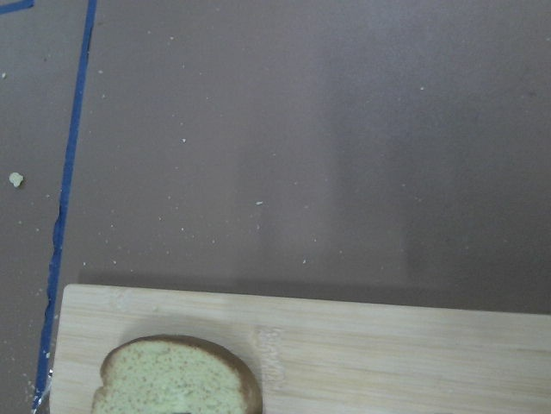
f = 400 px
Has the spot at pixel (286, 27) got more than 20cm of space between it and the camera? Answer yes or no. Yes.
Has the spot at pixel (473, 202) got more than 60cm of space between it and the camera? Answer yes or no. No.
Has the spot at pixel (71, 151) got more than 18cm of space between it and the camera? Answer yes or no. Yes.
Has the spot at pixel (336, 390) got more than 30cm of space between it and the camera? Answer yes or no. No.
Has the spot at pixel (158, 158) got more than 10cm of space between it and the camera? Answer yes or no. Yes.
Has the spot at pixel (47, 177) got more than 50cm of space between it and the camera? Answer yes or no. No.
